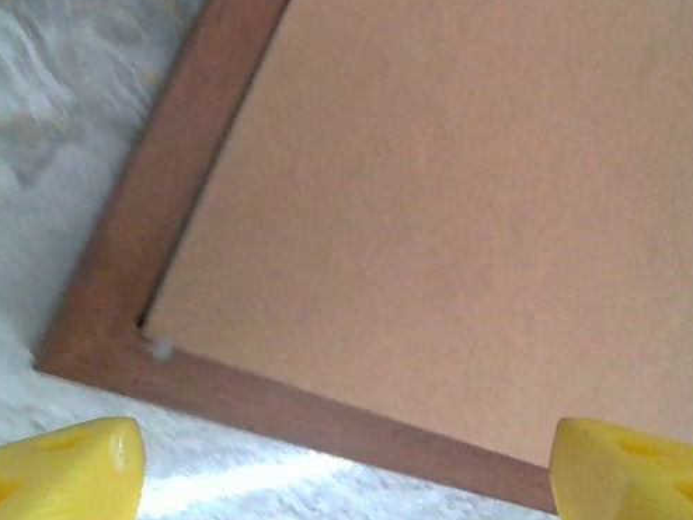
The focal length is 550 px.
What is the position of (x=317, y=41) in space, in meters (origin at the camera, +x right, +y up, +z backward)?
(-0.008, 0.060, -0.148)

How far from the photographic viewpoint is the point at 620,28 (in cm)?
21.4

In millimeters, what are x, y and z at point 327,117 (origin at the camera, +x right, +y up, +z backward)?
(-5, 40, -152)

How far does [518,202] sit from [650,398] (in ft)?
0.385

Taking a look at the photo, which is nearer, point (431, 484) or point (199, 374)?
point (199, 374)

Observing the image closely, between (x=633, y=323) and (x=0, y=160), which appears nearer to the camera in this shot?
(x=0, y=160)

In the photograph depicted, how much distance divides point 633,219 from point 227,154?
0.172m

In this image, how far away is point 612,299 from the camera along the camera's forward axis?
22.2cm

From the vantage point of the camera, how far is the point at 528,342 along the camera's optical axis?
0.199 metres

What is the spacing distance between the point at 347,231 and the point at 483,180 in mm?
55

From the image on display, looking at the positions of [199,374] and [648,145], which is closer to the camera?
[199,374]

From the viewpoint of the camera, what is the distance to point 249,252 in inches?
5.63

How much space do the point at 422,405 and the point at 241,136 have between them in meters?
0.100

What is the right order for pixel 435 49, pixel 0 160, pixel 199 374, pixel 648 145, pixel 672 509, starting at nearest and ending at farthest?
pixel 672 509 < pixel 0 160 < pixel 199 374 < pixel 435 49 < pixel 648 145

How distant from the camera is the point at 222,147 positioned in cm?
13.6

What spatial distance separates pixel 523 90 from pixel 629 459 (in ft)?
0.479

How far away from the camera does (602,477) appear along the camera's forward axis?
77 mm

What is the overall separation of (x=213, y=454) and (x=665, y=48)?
0.777ft

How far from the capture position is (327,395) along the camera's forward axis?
159mm

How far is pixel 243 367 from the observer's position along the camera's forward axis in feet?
0.473

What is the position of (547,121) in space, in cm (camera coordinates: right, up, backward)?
(7.2, 5.0, -19.7)

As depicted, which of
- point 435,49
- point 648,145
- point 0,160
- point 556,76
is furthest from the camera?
point 648,145

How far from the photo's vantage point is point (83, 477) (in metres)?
0.075
